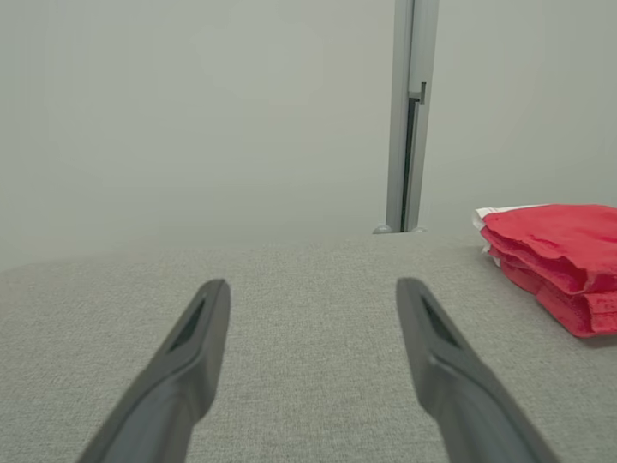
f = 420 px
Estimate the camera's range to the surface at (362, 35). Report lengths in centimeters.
roughly 70.7 centimeters
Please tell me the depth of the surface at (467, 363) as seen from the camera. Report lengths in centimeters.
roughly 7.5 centimeters
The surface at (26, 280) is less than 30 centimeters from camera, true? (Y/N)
N
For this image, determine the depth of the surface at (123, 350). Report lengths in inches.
roughly 12.1 inches
